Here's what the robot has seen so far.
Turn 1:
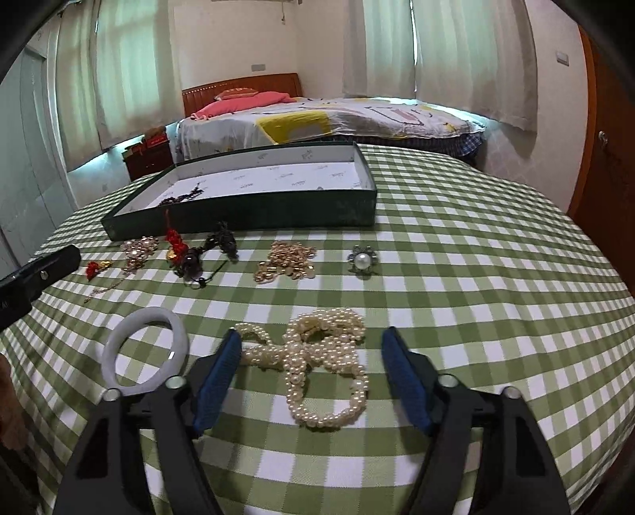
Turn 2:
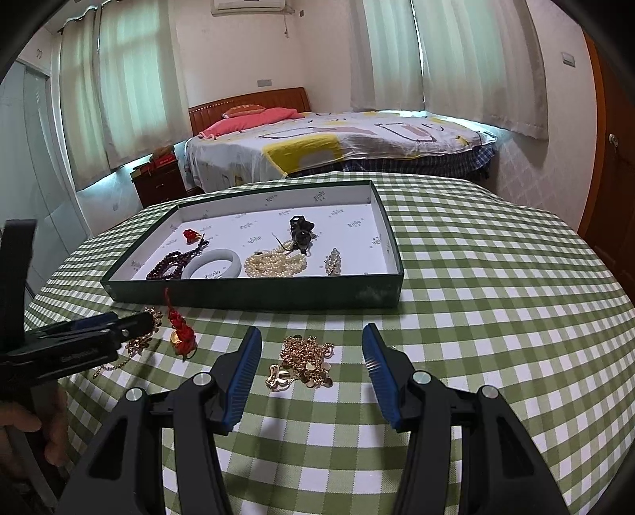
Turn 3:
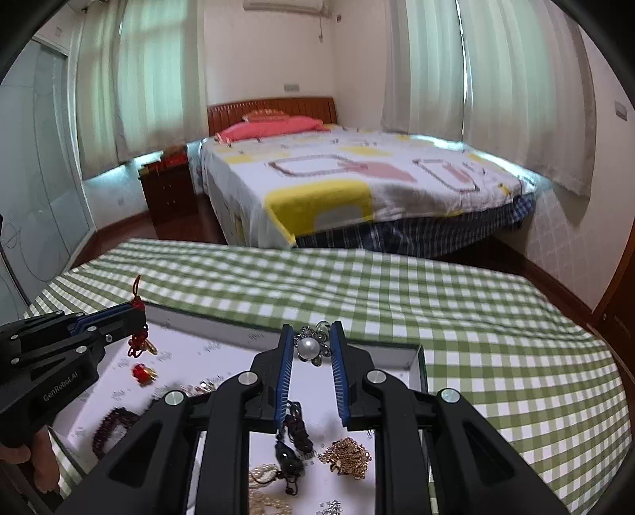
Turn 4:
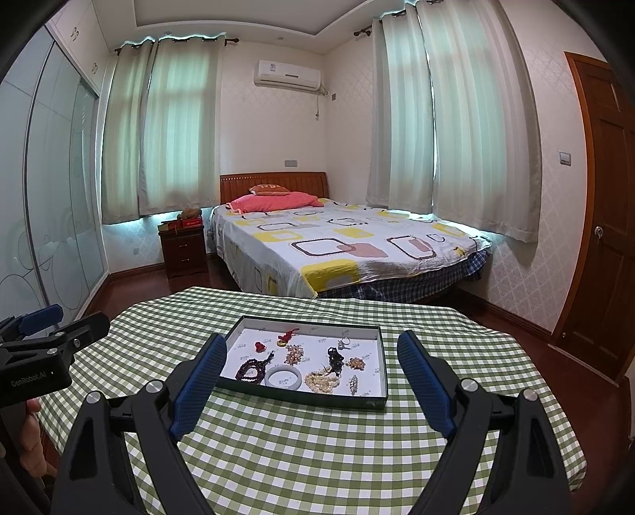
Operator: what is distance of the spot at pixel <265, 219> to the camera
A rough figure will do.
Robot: About 177 centimeters from the camera.
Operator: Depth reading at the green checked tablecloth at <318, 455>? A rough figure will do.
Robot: Depth: 27 centimeters.
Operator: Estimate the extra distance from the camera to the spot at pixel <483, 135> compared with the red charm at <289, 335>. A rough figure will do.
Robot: Around 59 centimeters, I think.
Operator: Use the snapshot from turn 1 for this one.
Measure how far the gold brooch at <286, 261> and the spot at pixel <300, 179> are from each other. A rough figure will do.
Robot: That's roughly 18 centimeters.
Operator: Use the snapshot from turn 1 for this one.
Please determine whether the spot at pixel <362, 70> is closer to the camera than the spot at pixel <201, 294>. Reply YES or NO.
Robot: NO
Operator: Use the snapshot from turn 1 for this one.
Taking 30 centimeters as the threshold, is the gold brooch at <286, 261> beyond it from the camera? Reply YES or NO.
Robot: NO
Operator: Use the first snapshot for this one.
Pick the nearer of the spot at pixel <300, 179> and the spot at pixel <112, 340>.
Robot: The spot at pixel <112, 340> is closest.
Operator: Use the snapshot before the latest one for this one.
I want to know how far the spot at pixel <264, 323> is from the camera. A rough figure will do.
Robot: About 25 centimeters.
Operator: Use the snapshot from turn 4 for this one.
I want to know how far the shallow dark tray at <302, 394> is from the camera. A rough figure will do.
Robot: Looks like 36 centimeters.
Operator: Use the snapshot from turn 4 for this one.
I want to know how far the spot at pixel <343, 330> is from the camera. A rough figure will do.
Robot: Depth: 54 centimeters.
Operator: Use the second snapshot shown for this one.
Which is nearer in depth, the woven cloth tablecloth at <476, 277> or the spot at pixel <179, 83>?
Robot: Going with the woven cloth tablecloth at <476, 277>.
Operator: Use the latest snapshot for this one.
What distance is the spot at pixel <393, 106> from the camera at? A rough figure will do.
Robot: The spot at pixel <393, 106> sits about 170 centimeters away.
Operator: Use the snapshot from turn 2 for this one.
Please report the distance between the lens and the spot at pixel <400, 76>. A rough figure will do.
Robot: I'd say 125 centimeters.
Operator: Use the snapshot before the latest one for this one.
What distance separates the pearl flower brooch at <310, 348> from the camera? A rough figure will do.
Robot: About 12 centimeters.
